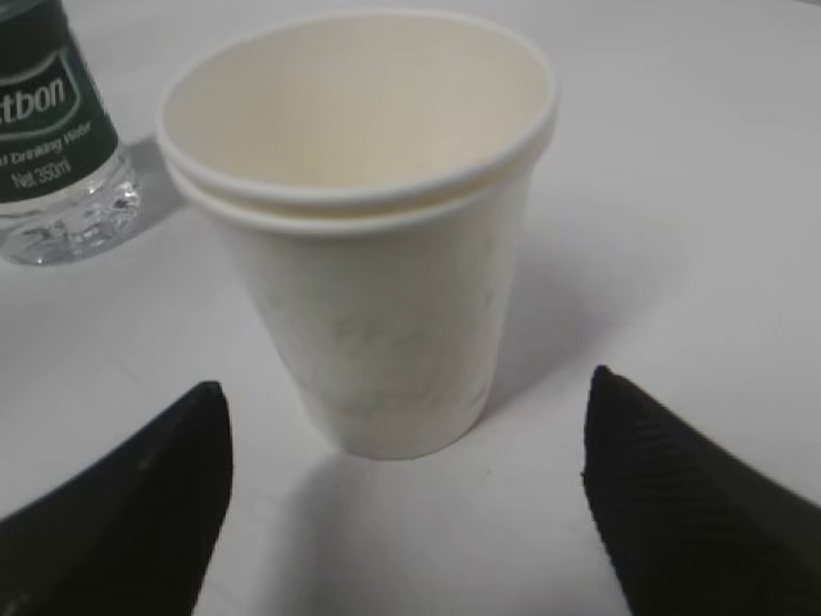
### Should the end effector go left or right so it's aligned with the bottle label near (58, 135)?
left

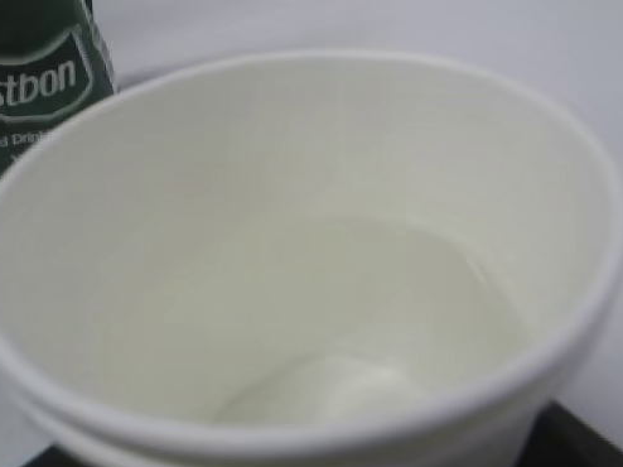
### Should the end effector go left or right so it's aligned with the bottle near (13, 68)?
left

